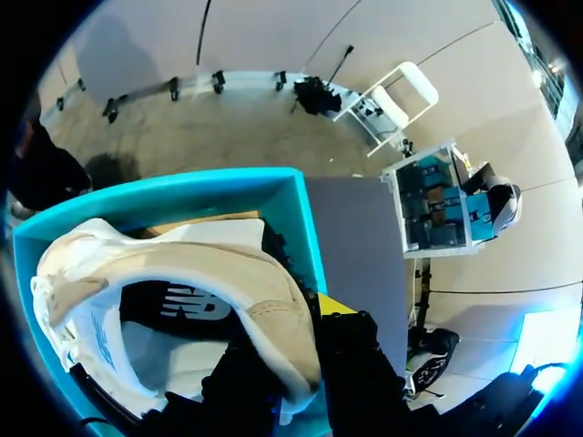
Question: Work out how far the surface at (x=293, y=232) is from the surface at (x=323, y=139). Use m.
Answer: 1.371 m.

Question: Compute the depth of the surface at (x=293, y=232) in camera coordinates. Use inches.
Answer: 6.5 in.

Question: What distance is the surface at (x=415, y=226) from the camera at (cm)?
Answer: 134.0 cm.

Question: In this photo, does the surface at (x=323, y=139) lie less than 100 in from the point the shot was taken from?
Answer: Yes.

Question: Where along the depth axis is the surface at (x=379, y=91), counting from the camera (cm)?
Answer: 119.0 cm.

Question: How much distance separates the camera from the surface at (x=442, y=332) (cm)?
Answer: 96.1 cm.

